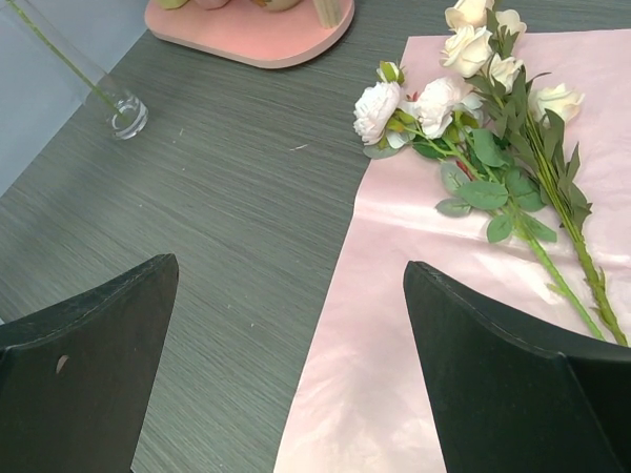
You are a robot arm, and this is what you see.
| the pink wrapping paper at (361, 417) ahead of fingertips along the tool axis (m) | 0.009 |
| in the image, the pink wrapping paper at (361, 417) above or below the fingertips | below |
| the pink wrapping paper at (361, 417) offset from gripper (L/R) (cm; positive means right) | 5.6 |
